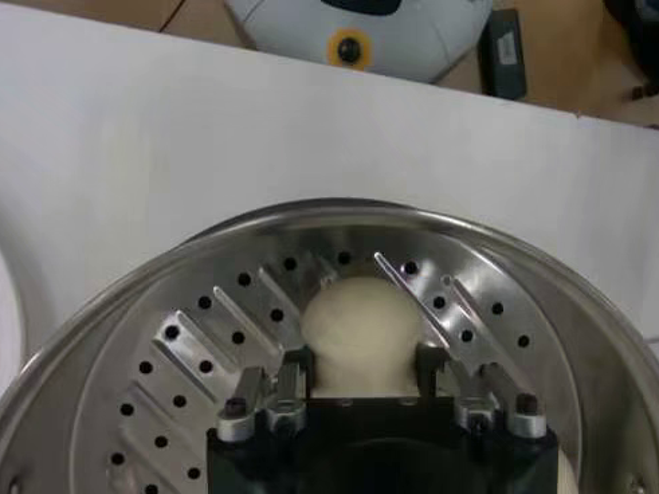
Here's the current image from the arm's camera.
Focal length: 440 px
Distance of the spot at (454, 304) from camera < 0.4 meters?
yes
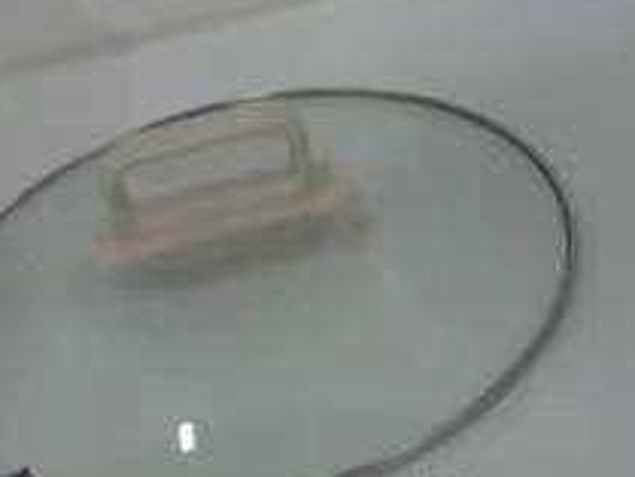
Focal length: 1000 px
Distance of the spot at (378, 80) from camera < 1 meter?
yes
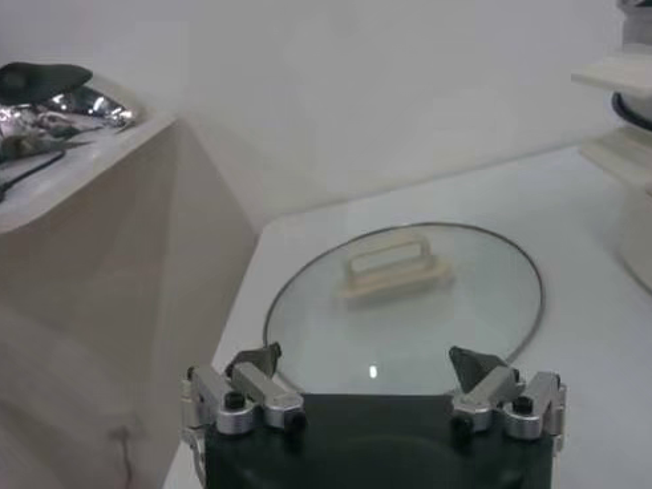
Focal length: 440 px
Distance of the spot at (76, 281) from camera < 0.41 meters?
no
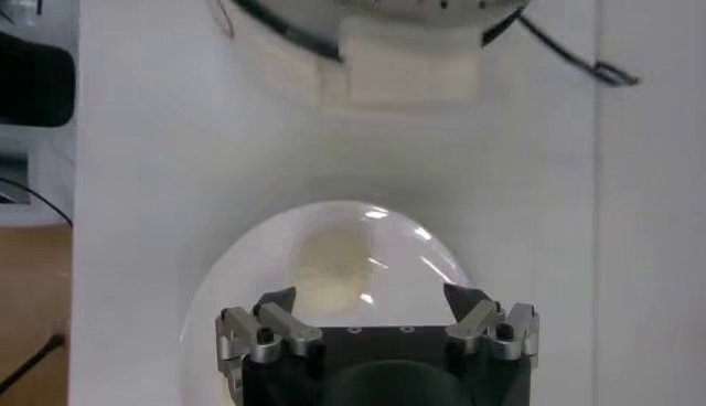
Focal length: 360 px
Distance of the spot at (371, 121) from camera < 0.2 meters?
no
